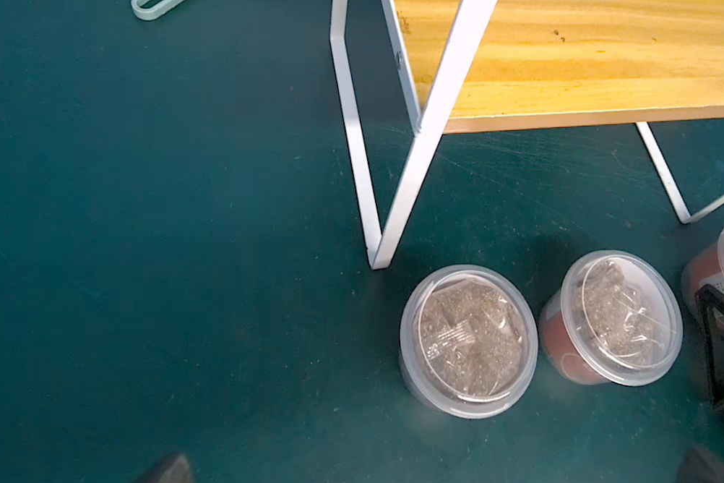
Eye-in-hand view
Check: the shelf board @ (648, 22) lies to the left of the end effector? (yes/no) No.
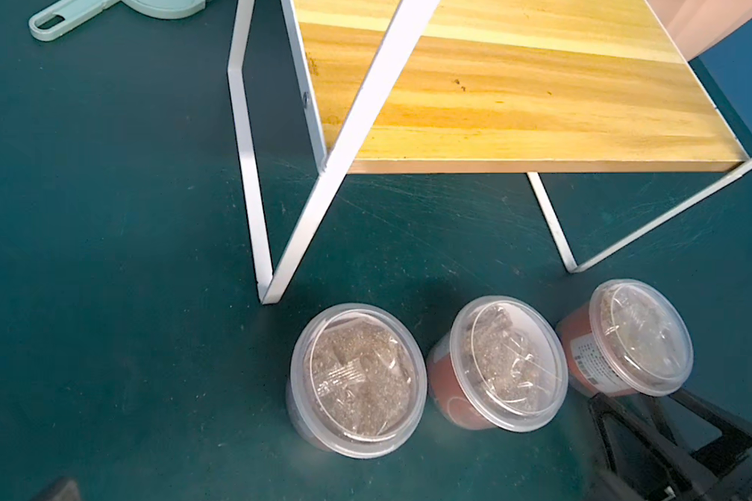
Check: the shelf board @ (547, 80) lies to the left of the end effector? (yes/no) No.
